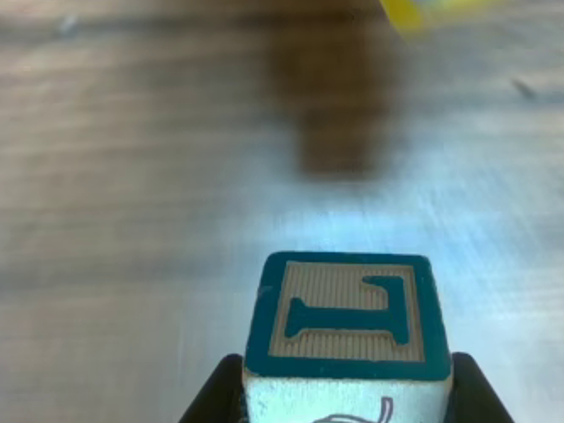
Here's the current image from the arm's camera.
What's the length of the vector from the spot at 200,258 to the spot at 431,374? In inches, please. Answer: 3.3 in
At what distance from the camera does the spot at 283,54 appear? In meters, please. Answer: 0.116 m
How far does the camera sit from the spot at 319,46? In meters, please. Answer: 0.114 m
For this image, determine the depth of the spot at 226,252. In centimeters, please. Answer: 14.6 cm
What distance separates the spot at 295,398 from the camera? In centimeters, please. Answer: 7.9 cm
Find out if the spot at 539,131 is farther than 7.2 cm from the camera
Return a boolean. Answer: true
